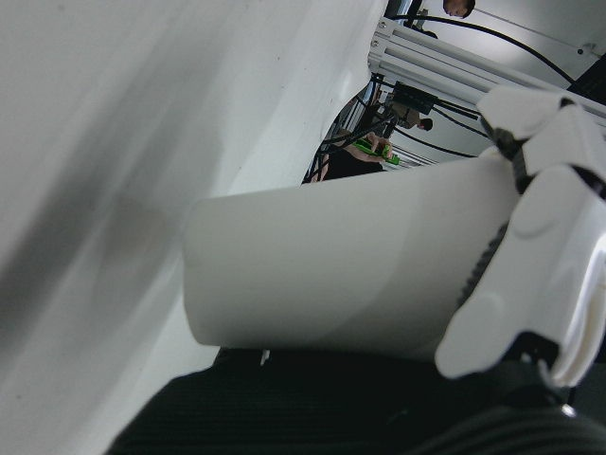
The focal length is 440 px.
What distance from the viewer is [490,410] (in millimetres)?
68

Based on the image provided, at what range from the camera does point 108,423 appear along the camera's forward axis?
20.7 cm

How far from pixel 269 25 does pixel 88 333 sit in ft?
0.484

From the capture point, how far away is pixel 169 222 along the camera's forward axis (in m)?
0.179

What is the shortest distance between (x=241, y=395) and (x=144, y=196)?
3.28 inches

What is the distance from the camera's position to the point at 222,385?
0.097 meters

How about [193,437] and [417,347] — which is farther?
[417,347]

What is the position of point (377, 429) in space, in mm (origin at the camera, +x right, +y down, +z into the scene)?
(14, 37, 83)

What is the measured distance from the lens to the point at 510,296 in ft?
0.246

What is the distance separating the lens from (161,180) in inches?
6.16

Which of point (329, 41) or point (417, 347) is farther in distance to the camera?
point (329, 41)

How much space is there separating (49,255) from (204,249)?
38 mm

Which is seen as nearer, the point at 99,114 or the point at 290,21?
the point at 99,114

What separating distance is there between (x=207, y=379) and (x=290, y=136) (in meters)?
0.272

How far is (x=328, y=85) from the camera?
41.8 cm

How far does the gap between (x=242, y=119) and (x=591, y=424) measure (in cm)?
18.7

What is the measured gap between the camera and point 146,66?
0.118m

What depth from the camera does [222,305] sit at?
117 millimetres

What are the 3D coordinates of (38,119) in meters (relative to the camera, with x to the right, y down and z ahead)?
(-0.054, -0.023, 0.089)

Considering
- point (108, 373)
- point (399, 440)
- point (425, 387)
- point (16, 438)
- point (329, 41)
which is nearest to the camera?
point (399, 440)

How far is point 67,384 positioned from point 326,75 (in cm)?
32.1

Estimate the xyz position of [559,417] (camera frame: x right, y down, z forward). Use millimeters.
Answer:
(38, 28, 64)

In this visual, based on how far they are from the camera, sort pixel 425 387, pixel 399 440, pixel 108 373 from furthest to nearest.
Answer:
pixel 108 373, pixel 425 387, pixel 399 440
